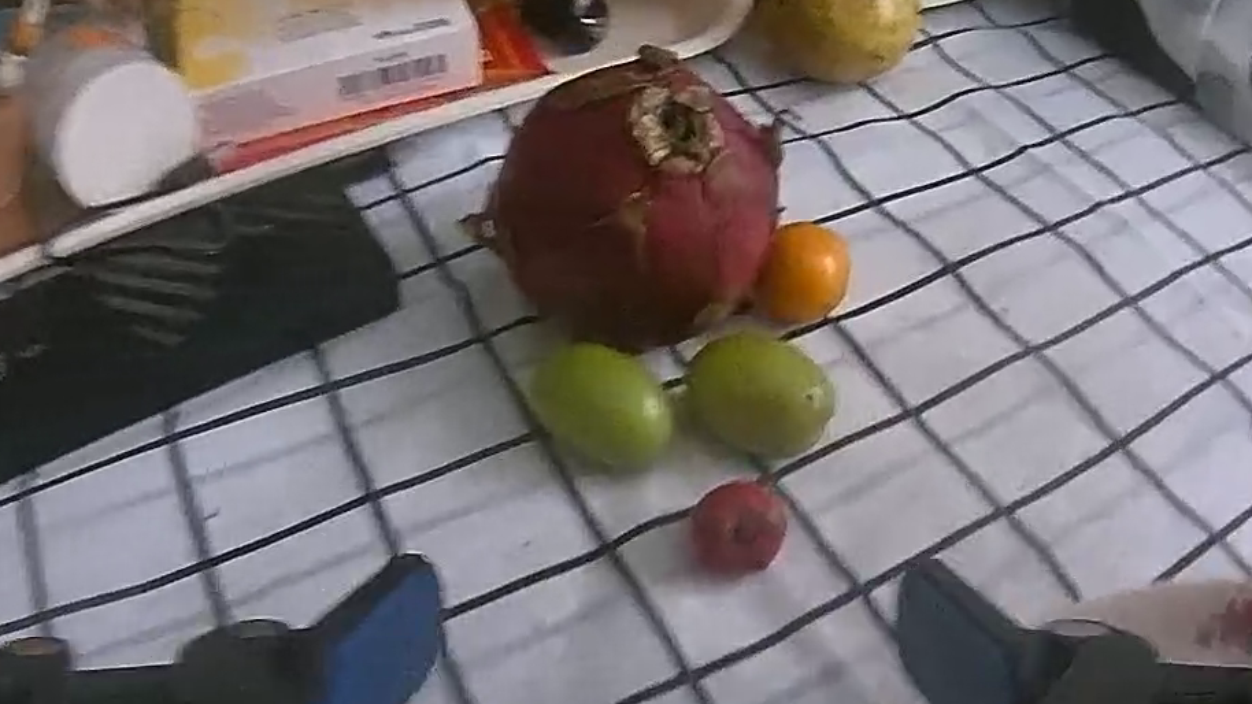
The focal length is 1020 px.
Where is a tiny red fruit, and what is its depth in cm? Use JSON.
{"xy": [740, 525], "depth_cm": 23.2}
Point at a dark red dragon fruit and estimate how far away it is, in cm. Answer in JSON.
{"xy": [630, 204], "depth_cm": 24.3}
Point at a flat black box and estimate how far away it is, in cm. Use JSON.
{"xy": [171, 321], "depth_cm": 27.7}
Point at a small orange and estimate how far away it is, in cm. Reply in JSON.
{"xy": [804, 273], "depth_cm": 28.5}
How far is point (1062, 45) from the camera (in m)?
0.425
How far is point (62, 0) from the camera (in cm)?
29.9
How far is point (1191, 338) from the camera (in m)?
0.297
